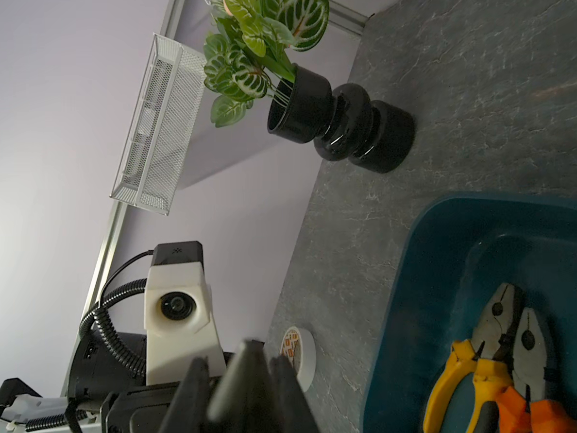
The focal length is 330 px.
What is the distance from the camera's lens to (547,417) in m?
0.256

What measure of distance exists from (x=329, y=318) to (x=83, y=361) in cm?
38.4

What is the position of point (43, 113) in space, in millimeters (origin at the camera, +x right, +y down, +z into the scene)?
(-487, -190, 564)

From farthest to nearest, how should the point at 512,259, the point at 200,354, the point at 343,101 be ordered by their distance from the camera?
the point at 343,101, the point at 512,259, the point at 200,354

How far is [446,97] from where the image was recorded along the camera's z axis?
431 millimetres

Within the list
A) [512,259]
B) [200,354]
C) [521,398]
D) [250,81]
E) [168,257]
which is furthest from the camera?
[250,81]

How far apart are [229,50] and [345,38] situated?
41.1cm

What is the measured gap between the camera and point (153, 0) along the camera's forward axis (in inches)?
23.35

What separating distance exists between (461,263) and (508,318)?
0.062 m

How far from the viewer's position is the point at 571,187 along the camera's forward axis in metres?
0.292

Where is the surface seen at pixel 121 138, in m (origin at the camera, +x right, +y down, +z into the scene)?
(-0.347, -0.151, 0.618)

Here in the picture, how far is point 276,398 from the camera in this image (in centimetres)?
7.7

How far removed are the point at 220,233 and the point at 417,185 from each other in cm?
43.1

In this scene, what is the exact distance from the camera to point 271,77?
508 millimetres

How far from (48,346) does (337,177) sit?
68.8cm

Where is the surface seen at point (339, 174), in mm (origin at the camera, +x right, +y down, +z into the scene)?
(88, -74, 624)

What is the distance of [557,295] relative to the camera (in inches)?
11.15

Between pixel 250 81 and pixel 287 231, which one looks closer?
pixel 250 81

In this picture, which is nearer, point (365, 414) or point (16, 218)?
point (365, 414)

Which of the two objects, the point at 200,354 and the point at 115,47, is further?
the point at 115,47

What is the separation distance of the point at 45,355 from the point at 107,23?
0.663 meters

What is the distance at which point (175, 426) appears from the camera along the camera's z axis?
0.067 m

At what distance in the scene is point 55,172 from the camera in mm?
589
